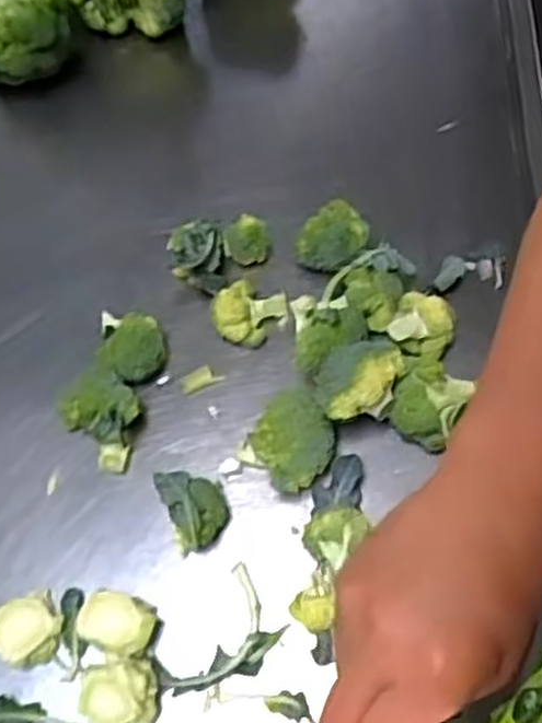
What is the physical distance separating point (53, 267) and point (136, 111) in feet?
0.60

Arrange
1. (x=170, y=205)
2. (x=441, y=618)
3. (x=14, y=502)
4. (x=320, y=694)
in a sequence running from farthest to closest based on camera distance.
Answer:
1. (x=170, y=205)
2. (x=14, y=502)
3. (x=320, y=694)
4. (x=441, y=618)

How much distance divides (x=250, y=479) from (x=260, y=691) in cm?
15.3

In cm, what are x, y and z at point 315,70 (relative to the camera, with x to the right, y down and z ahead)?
(4.6, -29.0, 81.0)

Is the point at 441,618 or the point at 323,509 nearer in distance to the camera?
the point at 441,618

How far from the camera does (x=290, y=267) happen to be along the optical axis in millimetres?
721

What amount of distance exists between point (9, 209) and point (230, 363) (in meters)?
0.26

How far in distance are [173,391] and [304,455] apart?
141 millimetres

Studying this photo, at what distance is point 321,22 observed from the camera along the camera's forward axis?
0.83 metres

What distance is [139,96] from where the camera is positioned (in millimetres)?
827

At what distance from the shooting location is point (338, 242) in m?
0.69

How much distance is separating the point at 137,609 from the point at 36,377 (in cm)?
22.4

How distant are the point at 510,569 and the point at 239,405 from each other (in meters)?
0.40

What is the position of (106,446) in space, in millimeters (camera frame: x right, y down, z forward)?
(-126, 66, 656)

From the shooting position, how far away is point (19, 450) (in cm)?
68.9

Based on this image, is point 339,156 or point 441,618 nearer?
point 441,618

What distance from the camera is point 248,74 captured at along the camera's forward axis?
80.1cm

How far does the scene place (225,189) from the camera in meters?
0.76

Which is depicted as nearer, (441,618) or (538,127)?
(441,618)

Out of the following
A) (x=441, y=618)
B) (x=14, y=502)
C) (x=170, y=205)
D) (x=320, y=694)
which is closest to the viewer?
(x=441, y=618)

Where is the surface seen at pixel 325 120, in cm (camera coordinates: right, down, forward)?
(5.4, -23.4, 79.2)

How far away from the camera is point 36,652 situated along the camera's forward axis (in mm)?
607

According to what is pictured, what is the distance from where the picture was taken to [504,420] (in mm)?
336
